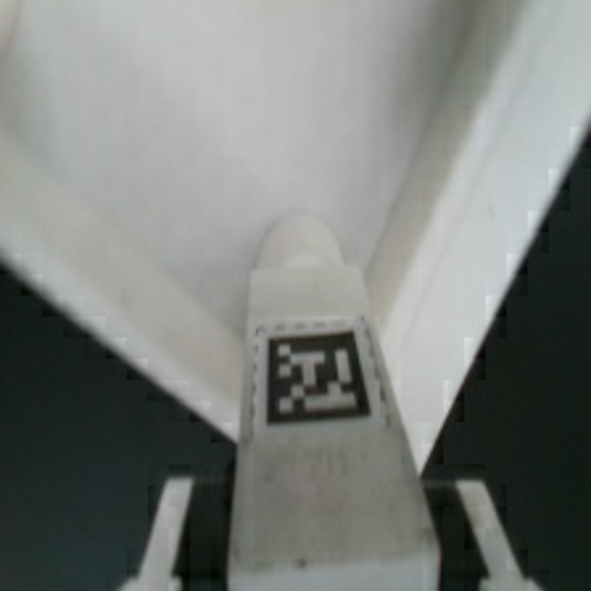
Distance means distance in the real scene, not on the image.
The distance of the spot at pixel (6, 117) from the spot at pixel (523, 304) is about 17.9 centimetres.
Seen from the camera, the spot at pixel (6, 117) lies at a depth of 13.1 centimetres.
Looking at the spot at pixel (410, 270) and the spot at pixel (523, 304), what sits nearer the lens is the spot at pixel (410, 270).
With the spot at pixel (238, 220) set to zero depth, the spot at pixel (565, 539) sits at 3.8 centimetres.
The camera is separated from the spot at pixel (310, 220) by 14.0 centimetres.
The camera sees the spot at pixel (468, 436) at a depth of 16.6 centimetres.
